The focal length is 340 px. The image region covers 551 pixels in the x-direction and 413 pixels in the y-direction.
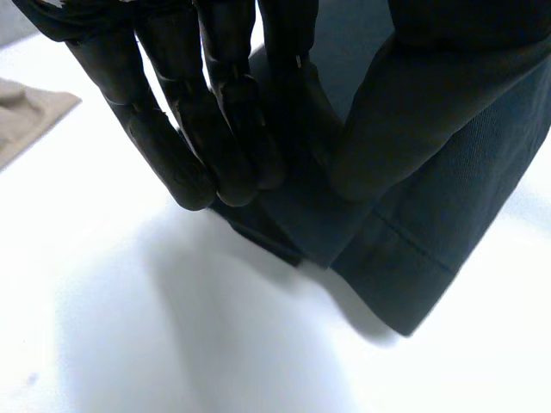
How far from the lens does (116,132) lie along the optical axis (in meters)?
0.312
